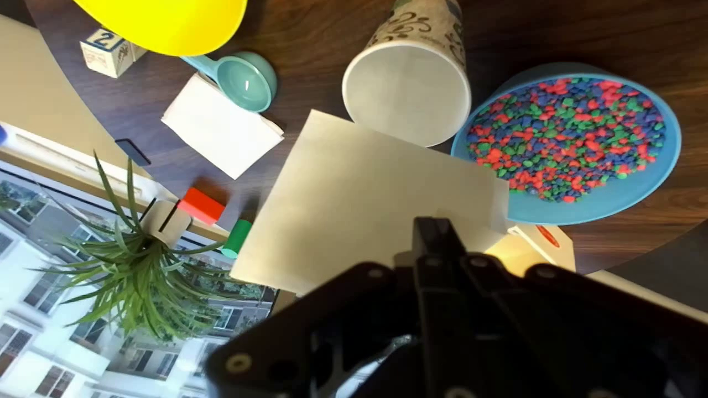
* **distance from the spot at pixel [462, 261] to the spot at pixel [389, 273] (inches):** 1.0
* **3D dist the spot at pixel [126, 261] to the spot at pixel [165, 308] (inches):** 6.7
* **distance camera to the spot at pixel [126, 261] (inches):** 34.4
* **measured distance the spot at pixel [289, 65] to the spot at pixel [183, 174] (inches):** 11.6
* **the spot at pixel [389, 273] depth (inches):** 4.7
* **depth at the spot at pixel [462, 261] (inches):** 5.0
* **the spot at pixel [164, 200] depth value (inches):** 40.9
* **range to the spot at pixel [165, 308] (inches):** 38.6
